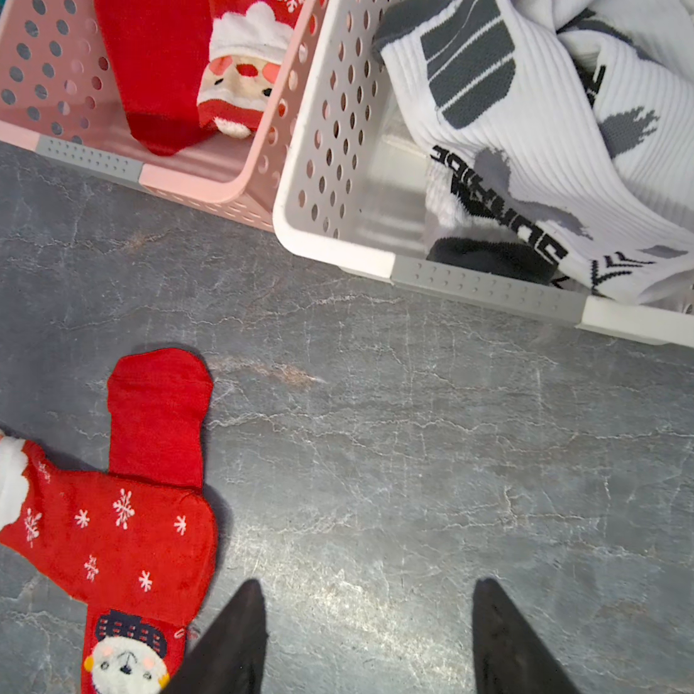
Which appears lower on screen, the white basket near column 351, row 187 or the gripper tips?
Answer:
the gripper tips
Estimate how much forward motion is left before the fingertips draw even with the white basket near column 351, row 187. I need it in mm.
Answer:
approximately 219 mm
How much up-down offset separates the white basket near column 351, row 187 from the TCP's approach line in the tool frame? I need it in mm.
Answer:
up: 64 mm
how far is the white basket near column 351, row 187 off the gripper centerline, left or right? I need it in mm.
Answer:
left: 10 mm
